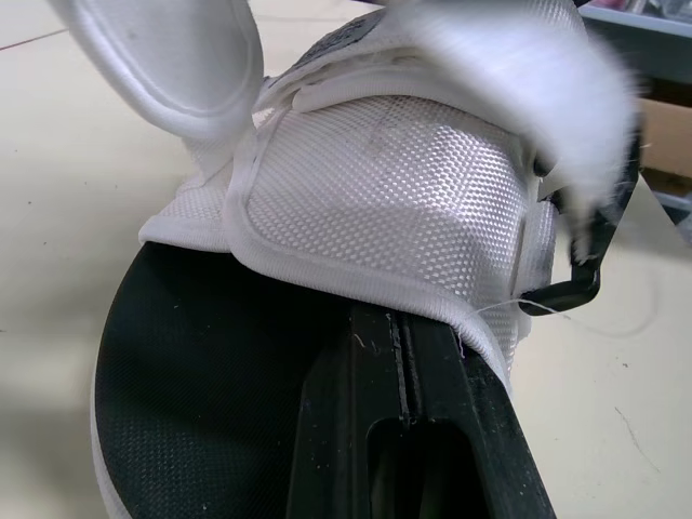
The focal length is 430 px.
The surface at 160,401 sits 3.6 inches from the camera.
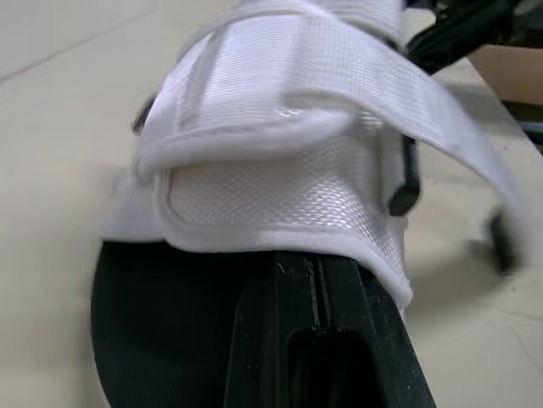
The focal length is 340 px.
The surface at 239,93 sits 3.0 inches from the camera.
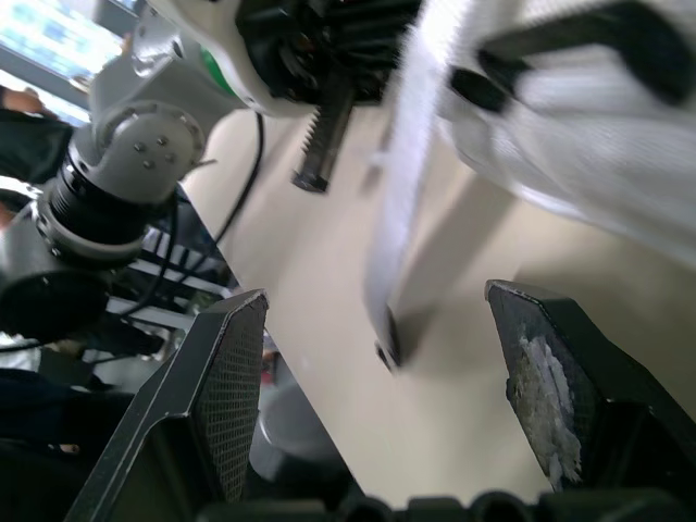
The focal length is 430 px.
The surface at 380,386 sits 5.2 inches from the camera.
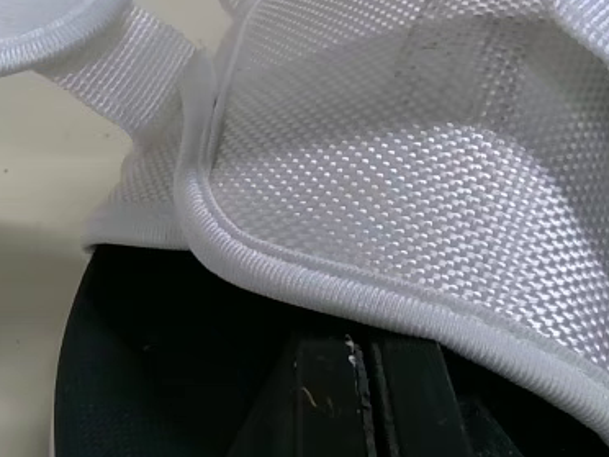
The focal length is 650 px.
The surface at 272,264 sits 3.2 inches from the camera.
